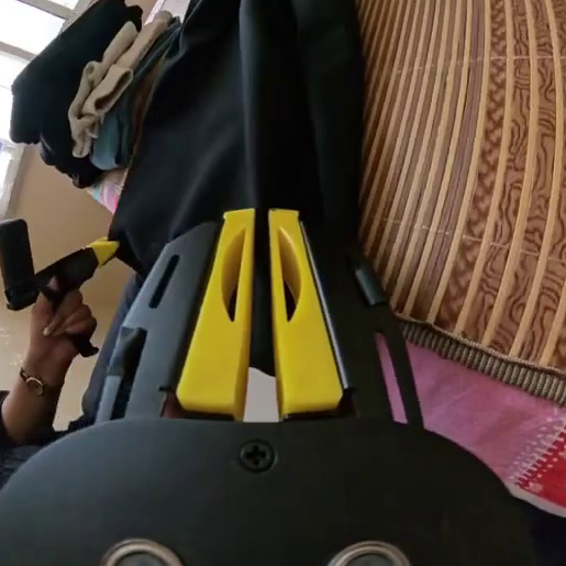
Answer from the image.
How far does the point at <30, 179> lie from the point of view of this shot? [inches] ~43.2 inches
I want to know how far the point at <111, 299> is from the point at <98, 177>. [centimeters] ~110.9 centimeters
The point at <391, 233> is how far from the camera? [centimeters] ~15.0 centimeters
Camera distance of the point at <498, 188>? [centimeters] ~11.4 centimeters
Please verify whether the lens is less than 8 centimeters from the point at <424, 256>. nope
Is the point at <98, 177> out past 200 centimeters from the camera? nope
